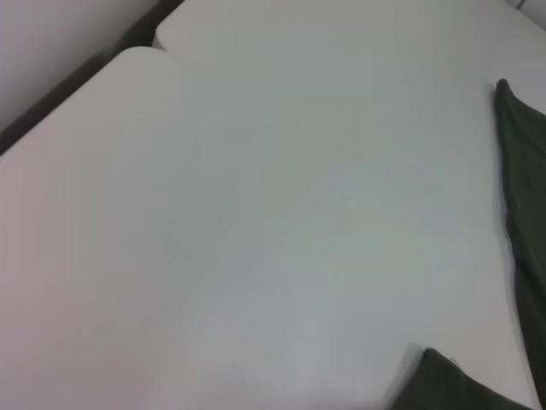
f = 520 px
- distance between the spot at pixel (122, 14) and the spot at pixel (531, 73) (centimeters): 54
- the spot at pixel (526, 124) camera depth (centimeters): 55
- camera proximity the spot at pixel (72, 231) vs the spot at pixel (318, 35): spot at pixel (72, 231)
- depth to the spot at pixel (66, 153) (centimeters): 28
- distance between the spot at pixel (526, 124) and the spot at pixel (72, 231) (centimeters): 49
